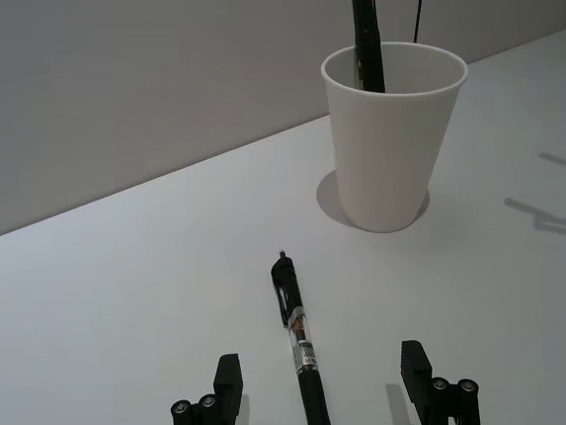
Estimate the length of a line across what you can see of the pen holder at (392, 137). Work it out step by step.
True size: about 12.3 cm
Opposite edges: (390, 41), (415, 212)
Size in pixels = sqrt((415 - 390)^2 + (212 - 41)^2) = 173 px
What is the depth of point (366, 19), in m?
0.255
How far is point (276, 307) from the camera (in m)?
0.254
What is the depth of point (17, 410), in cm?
20.7
